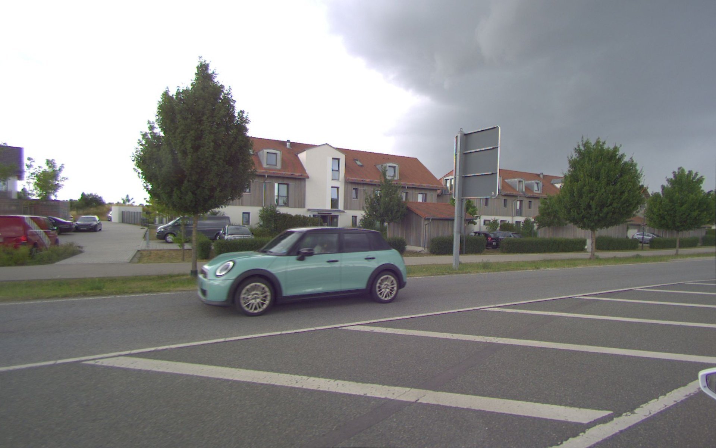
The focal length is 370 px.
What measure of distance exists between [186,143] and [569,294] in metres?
10.7

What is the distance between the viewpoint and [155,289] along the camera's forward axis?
799 centimetres

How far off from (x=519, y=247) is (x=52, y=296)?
29.0 metres

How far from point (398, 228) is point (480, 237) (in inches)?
248

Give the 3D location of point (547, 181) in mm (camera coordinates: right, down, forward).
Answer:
(30799, -7192, 60473)

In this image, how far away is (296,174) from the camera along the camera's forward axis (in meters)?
35.5

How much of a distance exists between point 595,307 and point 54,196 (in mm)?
50312

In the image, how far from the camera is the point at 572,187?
75.4ft

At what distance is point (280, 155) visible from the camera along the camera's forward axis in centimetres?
3742

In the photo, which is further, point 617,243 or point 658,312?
point 617,243

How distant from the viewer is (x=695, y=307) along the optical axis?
718cm

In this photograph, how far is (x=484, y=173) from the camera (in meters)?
15.5

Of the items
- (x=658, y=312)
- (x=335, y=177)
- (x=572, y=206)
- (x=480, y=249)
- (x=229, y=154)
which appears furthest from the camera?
(x=335, y=177)

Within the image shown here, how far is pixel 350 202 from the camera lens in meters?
39.5

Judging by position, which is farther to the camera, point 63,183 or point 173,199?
point 63,183

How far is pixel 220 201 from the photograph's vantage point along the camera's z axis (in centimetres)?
1228

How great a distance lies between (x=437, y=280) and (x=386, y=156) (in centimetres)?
3759

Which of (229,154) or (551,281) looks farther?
(229,154)

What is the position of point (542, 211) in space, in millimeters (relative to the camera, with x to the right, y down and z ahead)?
(18250, -1460, 36961)

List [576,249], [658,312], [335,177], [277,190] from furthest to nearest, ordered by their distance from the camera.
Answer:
[335,177] → [277,190] → [576,249] → [658,312]

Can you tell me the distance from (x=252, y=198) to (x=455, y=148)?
2292 centimetres

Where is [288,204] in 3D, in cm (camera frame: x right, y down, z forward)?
(-707, -213, 3600)

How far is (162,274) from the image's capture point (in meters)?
12.6
